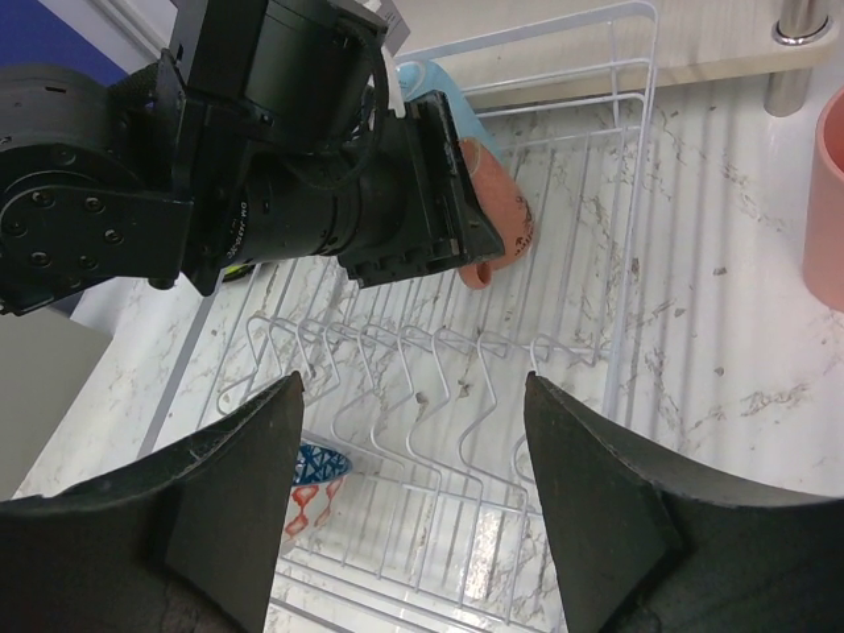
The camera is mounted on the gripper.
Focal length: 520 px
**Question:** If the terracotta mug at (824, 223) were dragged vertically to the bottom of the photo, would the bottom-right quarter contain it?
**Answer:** Yes

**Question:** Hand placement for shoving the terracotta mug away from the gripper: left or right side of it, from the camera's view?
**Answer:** Left

